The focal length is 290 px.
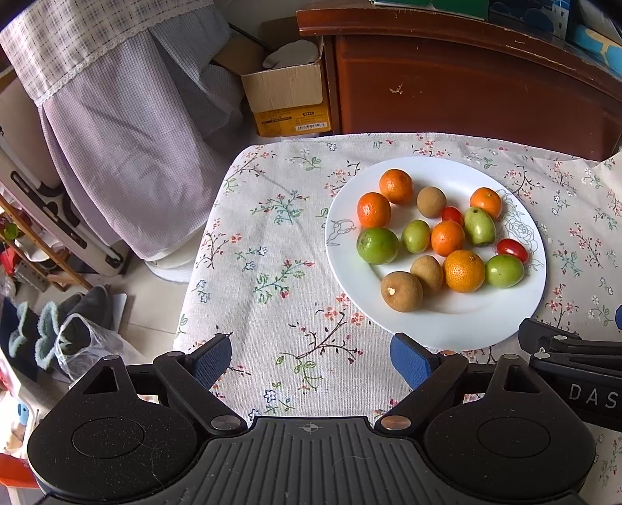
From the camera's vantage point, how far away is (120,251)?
0.687m

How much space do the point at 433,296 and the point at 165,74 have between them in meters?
0.432

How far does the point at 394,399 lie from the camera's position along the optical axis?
0.181 meters

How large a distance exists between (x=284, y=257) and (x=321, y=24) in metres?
0.231

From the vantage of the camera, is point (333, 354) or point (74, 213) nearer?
point (333, 354)

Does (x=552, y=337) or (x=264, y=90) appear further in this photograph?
(x=264, y=90)

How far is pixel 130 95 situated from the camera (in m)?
0.305

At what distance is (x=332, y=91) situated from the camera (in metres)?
0.288

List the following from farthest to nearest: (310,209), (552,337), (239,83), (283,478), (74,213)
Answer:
(74,213) → (239,83) → (310,209) → (552,337) → (283,478)

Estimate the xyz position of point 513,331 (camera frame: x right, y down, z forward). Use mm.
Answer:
(152, 48, 178)

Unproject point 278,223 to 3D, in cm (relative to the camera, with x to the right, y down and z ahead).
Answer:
(-3.2, -4.3, 27.5)

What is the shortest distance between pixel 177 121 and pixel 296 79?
0.191 m

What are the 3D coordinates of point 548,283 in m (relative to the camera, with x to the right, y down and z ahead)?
(0.221, 0.014, 0.205)

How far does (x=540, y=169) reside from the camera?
0.906ft

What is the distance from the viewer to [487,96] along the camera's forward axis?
0.805 feet

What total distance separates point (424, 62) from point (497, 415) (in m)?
0.315

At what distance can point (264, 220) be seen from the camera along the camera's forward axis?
0.278 m

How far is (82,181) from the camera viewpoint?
1.197 ft

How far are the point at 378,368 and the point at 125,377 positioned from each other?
16.6 cm

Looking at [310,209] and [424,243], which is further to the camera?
[310,209]

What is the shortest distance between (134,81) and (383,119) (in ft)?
1.147

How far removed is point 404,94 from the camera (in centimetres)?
27.0

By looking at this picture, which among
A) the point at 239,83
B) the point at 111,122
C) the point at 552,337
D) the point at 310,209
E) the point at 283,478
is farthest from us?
the point at 239,83
